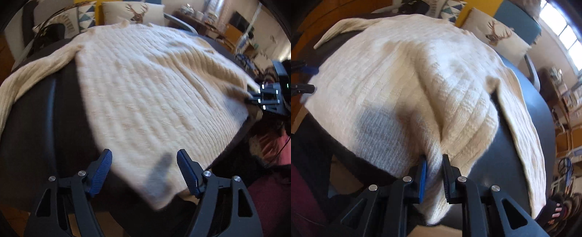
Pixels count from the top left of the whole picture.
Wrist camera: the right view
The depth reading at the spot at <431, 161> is 9 cm.
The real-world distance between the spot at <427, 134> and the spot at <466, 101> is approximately 5 cm.
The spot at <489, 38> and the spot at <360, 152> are 95 cm apart.
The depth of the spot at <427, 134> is 10 cm.
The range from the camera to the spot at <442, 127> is 11 cm.
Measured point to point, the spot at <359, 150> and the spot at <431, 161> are 7 cm apart.
